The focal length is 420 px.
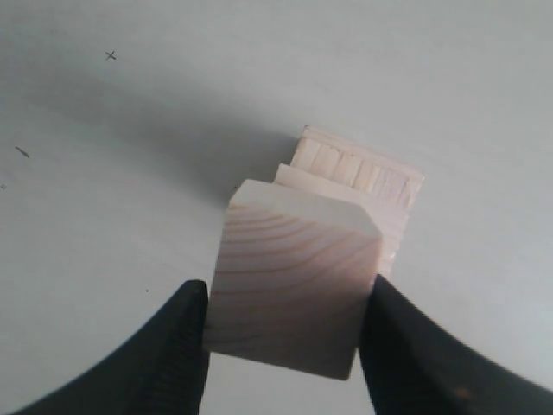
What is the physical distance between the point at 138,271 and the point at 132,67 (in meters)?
0.17

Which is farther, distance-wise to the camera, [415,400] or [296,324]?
[296,324]

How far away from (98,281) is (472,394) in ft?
1.09

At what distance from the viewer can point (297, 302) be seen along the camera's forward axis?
0.346 ft

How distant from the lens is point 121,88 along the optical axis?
34.5 centimetres

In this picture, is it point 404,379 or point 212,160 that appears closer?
point 404,379

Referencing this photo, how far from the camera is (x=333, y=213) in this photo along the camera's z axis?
0.12 metres

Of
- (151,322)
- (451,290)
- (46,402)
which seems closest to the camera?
(46,402)

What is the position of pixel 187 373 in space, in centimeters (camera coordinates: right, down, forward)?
(-2.0, 4.1, 9.7)

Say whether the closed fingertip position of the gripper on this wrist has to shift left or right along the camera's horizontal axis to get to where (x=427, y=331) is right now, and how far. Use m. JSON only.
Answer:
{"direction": "right", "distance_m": 0.029}

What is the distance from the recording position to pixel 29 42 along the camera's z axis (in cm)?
34.9

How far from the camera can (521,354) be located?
0.34 metres

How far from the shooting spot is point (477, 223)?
1.102 feet

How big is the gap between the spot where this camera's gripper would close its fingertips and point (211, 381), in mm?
253

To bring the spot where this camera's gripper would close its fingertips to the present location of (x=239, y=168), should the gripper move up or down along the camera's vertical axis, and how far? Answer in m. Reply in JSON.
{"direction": "up", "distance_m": 0.052}

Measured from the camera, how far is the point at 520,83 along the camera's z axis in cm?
33.5

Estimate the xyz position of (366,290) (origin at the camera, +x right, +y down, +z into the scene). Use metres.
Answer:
(0.023, 0.025, 0.106)

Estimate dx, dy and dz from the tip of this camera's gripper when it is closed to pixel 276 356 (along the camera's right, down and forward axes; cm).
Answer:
(-0.1, 0.8, -1.3)

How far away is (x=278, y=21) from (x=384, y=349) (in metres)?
0.30

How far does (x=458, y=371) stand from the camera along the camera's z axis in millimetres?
72

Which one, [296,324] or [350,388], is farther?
[350,388]

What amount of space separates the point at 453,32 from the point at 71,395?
0.36 meters

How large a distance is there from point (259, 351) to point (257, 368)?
25.2cm

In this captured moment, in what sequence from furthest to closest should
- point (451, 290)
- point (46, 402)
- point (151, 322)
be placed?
point (451, 290)
point (151, 322)
point (46, 402)

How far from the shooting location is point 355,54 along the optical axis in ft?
1.11

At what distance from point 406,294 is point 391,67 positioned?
0.18 metres

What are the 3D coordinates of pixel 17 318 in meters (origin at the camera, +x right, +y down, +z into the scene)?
(-0.207, 0.103, 0.347)
